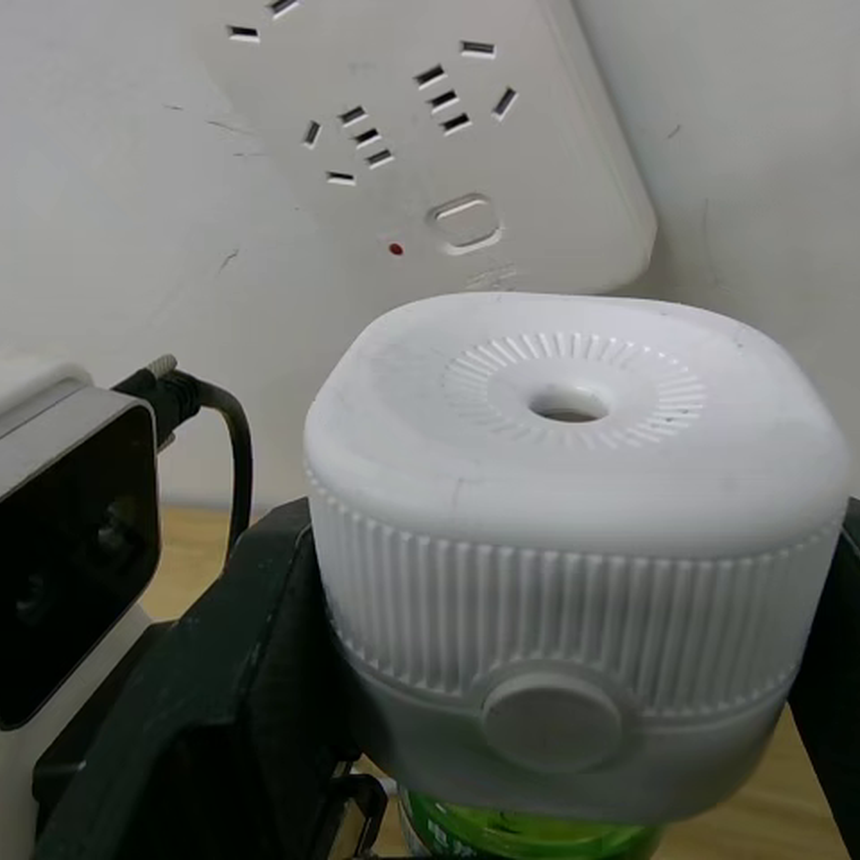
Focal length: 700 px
Scanning the photo from the right edge inward, does the green liquid bottle at (438, 828) show up later than the white rounded plastic heater?
=> yes
Turn the image a quarter turn counterclockwise. Which of the white rounded plastic heater or the green liquid bottle at (438, 828) would then be further left?
=> the white rounded plastic heater
To get the green liquid bottle at (438, 828) sliding toward the white rounded plastic heater, which side of it do I hit, left or right, camera view?
=> left
Counting pixel rows from the top of the image, which of the white rounded plastic heater or the green liquid bottle at (438, 828) has the higher row index?
=> the green liquid bottle
